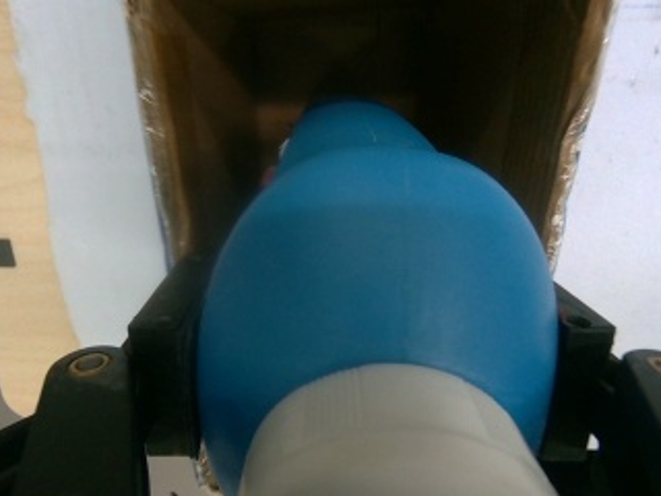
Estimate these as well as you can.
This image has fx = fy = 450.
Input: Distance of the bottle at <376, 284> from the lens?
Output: Looks like 64mm.
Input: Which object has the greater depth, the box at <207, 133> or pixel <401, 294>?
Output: My answer is the box at <207, 133>.
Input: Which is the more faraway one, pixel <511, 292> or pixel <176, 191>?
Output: Pixel <176, 191>, by depth.
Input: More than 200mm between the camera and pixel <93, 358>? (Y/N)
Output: N.
